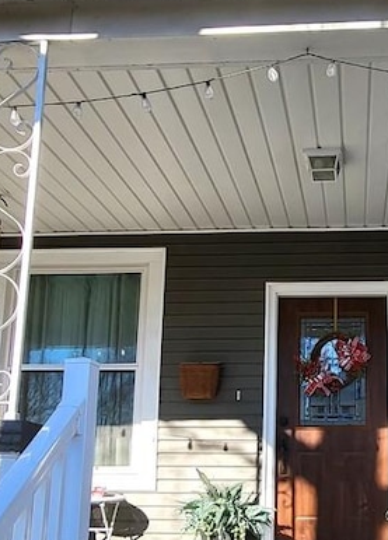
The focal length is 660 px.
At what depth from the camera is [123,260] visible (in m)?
5.02

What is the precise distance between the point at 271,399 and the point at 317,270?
3.20 feet

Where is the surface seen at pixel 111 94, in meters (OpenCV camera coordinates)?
(-0.37, -0.81, 3.35)

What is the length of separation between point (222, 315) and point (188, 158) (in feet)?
4.09

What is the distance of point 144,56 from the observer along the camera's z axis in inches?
115

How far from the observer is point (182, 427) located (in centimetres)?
455

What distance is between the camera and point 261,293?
15.4 feet

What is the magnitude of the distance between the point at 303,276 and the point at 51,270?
1.89 meters

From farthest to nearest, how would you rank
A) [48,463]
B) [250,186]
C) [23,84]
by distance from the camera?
[250,186] → [23,84] → [48,463]

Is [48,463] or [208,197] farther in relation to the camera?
[208,197]

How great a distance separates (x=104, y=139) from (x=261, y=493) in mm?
2437

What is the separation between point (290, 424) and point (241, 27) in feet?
8.96

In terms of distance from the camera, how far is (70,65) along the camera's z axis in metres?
2.96

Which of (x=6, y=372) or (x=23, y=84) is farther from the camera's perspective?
(x=23, y=84)

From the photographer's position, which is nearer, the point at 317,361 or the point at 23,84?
the point at 23,84

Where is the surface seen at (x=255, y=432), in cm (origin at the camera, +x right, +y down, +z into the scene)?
(42, 113, 442)

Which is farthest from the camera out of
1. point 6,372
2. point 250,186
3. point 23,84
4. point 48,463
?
point 250,186

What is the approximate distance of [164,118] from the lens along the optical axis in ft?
11.6

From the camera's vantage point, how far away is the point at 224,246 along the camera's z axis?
4.85 metres

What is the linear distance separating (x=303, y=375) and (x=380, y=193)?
53.6 inches

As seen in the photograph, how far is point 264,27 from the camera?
2659 millimetres

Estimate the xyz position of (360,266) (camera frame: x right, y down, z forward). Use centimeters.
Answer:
(119, -2, 459)

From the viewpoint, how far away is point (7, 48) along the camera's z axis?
2.88m
